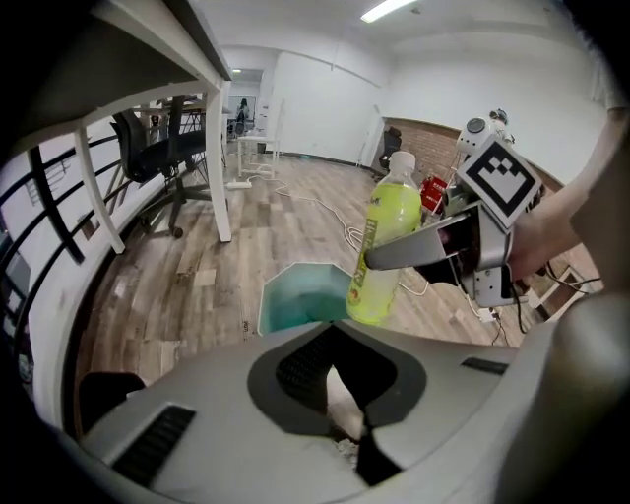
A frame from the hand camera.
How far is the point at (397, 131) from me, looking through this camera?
Close to 233.0 centimeters.
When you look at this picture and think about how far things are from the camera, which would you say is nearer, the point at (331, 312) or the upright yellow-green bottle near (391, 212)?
The upright yellow-green bottle near (391, 212) sits closer.
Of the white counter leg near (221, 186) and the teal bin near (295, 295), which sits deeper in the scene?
The farther one is the white counter leg.
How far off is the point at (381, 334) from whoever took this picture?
Somewhere near 7.8 centimeters.
